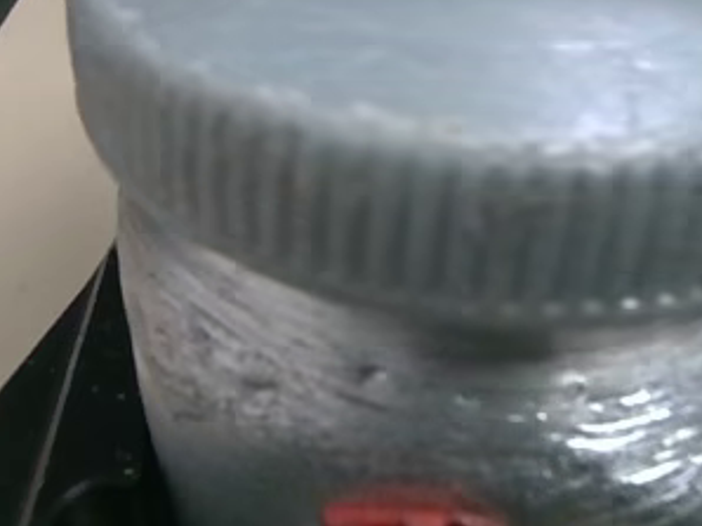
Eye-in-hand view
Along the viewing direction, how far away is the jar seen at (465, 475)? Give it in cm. 5.6
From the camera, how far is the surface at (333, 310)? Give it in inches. 2.1
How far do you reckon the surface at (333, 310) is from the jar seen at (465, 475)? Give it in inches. 0.5
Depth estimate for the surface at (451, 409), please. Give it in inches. 2.1
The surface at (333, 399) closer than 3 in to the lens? Yes.
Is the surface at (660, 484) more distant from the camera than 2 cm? Yes.
